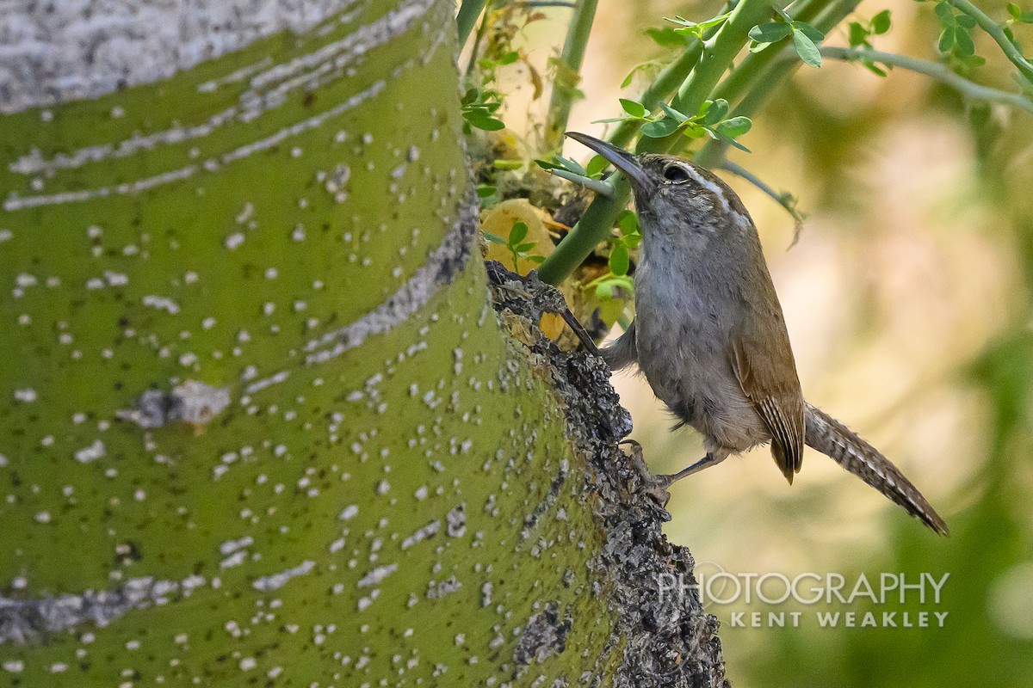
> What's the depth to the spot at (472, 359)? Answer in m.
0.221 m.
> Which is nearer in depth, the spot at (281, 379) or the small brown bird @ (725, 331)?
The spot at (281, 379).
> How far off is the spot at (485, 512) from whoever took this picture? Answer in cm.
22.4 cm.
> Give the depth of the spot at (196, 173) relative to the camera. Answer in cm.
19.1 cm.
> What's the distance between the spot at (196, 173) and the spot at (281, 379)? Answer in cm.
3.0 cm.
